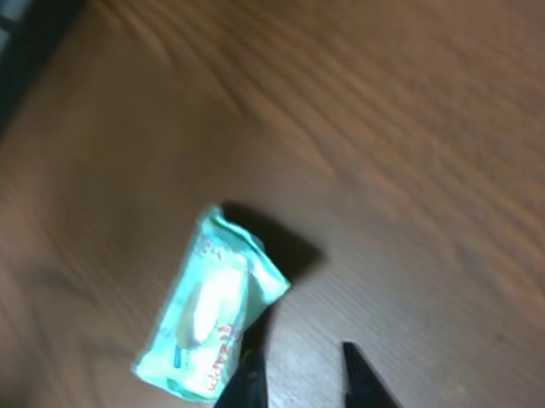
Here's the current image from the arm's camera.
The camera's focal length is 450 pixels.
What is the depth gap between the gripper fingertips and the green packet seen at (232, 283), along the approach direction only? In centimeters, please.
15.6
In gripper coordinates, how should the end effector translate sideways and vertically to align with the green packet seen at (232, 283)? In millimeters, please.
36 left, 74 down
